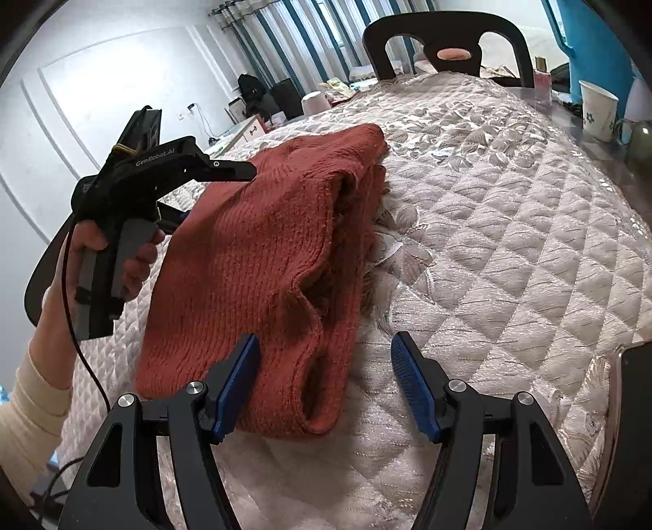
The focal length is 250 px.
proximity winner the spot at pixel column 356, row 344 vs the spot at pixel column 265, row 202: the spot at pixel column 356, row 344
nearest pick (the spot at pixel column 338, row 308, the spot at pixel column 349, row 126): the spot at pixel column 338, row 308
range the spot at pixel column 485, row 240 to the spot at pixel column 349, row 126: 29.9 centimeters
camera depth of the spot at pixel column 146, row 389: 12.3 centimeters
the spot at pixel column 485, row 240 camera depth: 14.6 centimeters
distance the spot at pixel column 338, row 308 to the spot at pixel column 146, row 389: 13.8 centimeters
